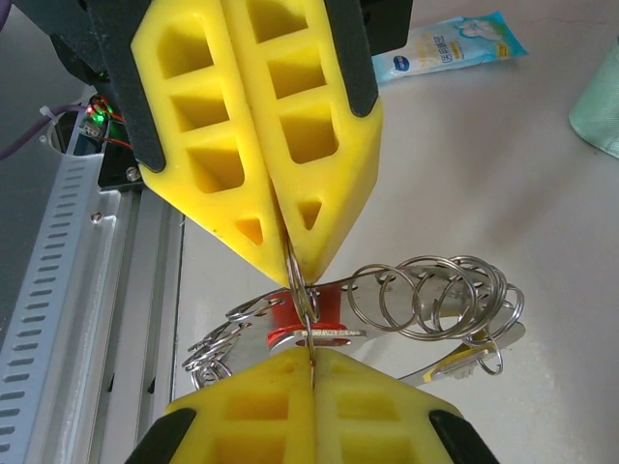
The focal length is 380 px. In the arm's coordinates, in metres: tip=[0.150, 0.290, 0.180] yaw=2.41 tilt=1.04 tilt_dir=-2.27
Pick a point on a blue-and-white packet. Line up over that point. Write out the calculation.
Blue-and-white packet: pixel (458, 43)
Going straight down, the gripper lands at: (324, 431)
Offset right in the image ≈ 0.149 m
Offset up in the image ≈ 0.369 m
Image right, in the arm's axes = (cos(yaw), sin(yaw)) = (cos(2.41), sin(2.41)) = (-0.744, 0.668)
Image up, in the arm's axes = (-sin(yaw), cos(yaw)) = (-0.668, -0.744)
Move = offset right * image right + offset up * image up = 0.149 * (-0.744, 0.668) + 0.369 * (-0.668, -0.744) = (-0.357, -0.175) m
New position = tip + move = (0.150, 0.290) + (-0.357, -0.175) = (-0.207, 0.115) m
Length of the move = sqrt((-0.357)^2 + (-0.175)^2) = 0.398 m
Lined up already (within 0.02 m)? 0.398 >= 0.02, so no
